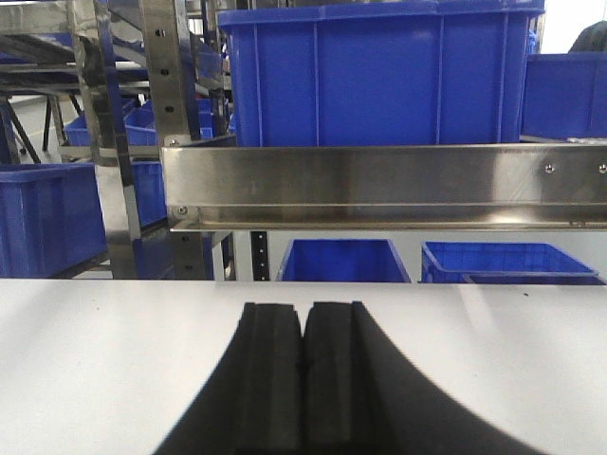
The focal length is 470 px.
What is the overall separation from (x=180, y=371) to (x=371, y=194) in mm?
278

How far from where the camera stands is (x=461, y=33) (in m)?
0.51

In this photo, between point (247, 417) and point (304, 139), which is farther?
point (304, 139)

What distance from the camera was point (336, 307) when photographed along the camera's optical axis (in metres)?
0.11

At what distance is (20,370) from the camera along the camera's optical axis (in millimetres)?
442

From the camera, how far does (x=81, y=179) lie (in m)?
0.82

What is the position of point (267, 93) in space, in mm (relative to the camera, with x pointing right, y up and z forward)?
(-41, 138, 536)

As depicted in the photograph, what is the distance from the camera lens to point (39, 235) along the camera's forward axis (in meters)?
0.72

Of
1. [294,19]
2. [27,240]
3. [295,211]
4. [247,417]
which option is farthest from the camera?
[27,240]

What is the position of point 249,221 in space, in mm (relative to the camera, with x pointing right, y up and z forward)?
(-66, -10, 573)

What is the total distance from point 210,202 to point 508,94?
1.183 feet

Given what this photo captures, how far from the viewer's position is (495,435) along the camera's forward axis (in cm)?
6.7

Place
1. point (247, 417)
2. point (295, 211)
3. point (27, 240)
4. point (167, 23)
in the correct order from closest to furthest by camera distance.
point (247, 417) → point (295, 211) → point (167, 23) → point (27, 240)

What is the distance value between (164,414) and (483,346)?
0.30 meters

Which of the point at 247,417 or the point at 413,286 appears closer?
the point at 247,417

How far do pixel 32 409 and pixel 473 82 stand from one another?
0.53 metres

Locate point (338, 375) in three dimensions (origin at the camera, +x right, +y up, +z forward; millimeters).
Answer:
(6, -31, 90)

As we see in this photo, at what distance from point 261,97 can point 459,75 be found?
0.727 feet

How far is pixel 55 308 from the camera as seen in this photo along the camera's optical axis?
1.780ft

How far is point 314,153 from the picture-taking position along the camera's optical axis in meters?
0.54

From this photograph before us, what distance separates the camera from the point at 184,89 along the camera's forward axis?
646mm

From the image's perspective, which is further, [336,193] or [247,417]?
[336,193]

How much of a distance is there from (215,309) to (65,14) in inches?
16.39
